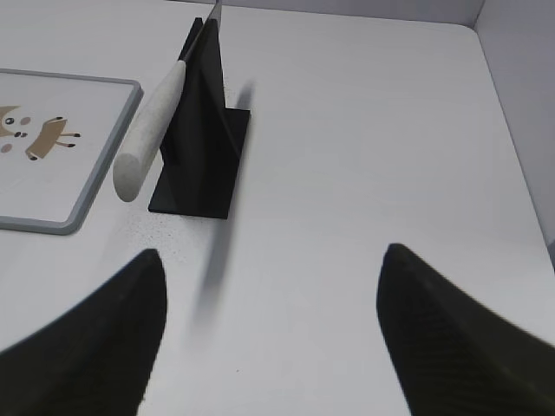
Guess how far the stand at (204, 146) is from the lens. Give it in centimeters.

40.9 centimeters

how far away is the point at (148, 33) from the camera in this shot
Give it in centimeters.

59.1 centimeters

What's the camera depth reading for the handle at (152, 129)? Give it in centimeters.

28.4 centimeters

